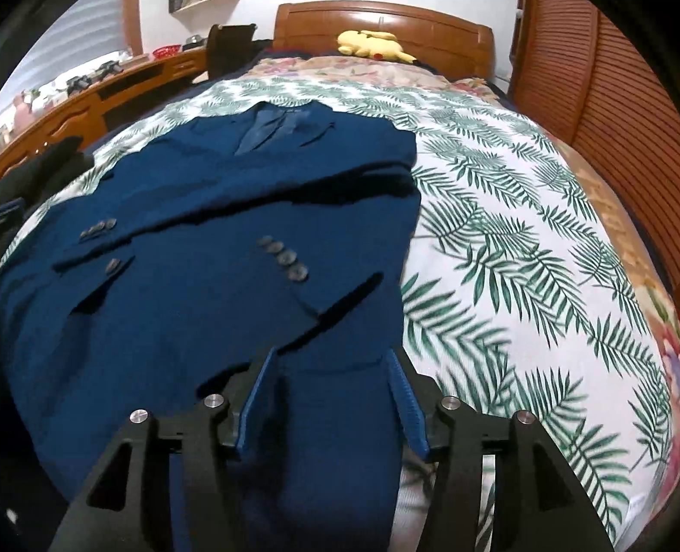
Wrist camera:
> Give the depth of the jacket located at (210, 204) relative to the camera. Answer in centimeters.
21.0 cm.
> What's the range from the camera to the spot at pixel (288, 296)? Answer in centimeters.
15.8 cm.
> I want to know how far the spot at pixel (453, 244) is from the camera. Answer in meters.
0.235 m.
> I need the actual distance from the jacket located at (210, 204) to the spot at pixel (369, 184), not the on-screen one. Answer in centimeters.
15.3 cm.
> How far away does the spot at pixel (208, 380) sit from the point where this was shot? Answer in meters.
0.113 m.
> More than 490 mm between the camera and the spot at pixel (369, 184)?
Nope.
